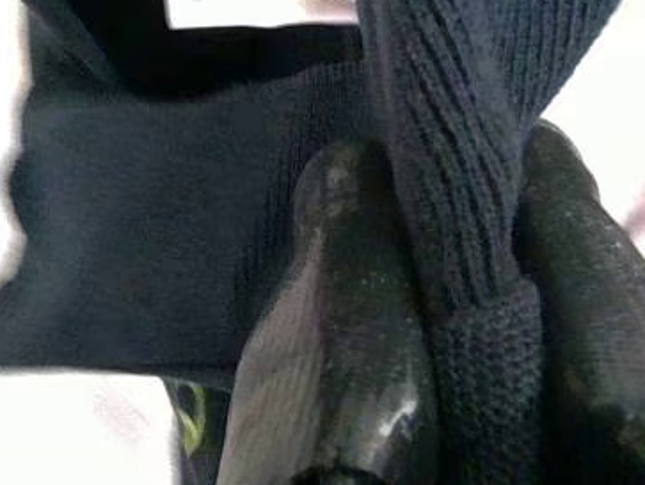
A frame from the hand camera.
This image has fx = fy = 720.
Input: How far is point [61, 461] from me, looking through this camera?
a. 716 mm b. 1571 mm c. 327 mm d. 3445 mm
Output: a
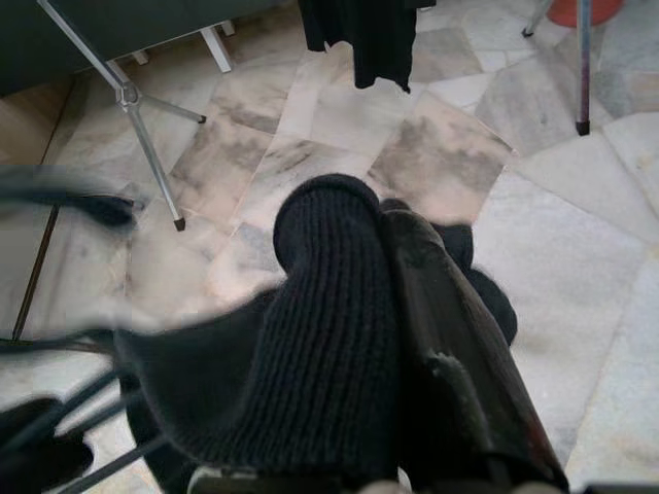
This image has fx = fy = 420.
Input: How far is point [212, 100] from me, looking through this camera?
a. 407 mm b. 602 mm c. 888 mm d. 1312 mm
Output: d
